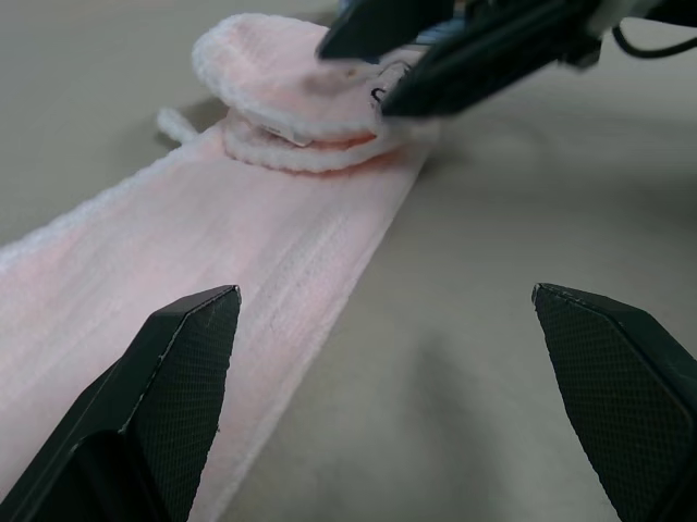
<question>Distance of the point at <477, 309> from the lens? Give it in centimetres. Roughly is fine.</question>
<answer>around 15 centimetres</answer>
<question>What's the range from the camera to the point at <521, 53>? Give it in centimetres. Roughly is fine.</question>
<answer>around 15 centimetres</answer>
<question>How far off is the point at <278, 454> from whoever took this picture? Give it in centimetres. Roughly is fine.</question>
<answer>around 11 centimetres</answer>
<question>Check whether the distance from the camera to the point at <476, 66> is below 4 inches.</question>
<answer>no</answer>
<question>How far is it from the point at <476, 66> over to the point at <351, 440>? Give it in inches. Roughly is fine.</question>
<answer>around 5 inches</answer>
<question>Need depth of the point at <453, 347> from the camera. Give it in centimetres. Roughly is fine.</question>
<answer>around 14 centimetres</answer>
